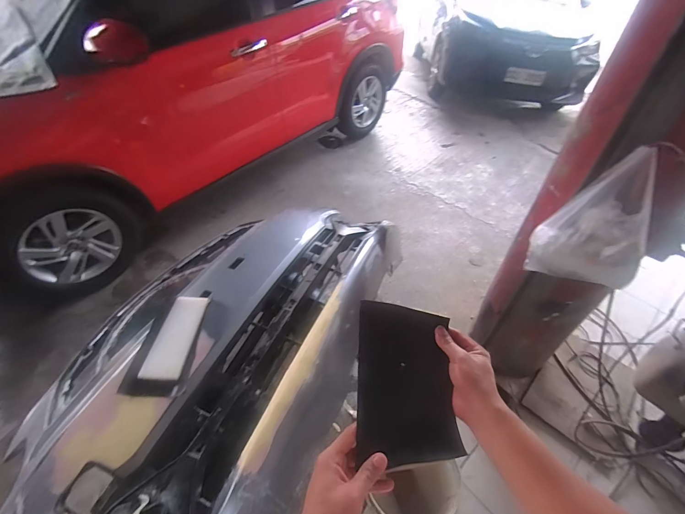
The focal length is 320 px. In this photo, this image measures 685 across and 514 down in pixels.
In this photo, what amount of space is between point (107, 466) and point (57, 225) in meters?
1.750

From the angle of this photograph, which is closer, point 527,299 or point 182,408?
point 182,408

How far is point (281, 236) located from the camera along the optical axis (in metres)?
1.041

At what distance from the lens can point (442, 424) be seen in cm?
44.2

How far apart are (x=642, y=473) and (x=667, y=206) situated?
1.213m

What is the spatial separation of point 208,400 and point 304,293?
0.316 m

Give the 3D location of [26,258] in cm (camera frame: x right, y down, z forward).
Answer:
(-165.8, 0.6, 170.2)

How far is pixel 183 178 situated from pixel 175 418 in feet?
6.644

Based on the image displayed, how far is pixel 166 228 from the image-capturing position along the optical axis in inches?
88.35

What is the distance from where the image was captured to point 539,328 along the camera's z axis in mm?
1335

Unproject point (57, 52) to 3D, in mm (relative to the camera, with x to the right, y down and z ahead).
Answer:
(-1346, -962, 1530)

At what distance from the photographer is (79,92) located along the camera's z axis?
5.175 feet

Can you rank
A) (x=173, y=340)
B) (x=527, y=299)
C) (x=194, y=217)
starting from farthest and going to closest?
(x=194, y=217) → (x=527, y=299) → (x=173, y=340)

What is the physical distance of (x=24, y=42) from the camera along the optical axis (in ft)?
5.370

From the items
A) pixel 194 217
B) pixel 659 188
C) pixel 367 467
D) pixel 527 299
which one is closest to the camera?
pixel 367 467

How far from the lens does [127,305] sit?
2.846ft

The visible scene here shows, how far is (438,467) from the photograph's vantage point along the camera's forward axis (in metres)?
1.193

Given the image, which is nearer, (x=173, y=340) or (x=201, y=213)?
(x=173, y=340)

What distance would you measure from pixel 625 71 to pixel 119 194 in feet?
7.623

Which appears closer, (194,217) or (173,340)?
(173,340)

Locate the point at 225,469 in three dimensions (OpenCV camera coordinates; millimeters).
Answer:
(-207, 377, 576)

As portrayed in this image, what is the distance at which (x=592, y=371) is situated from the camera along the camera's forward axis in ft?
5.236

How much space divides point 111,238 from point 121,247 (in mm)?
81
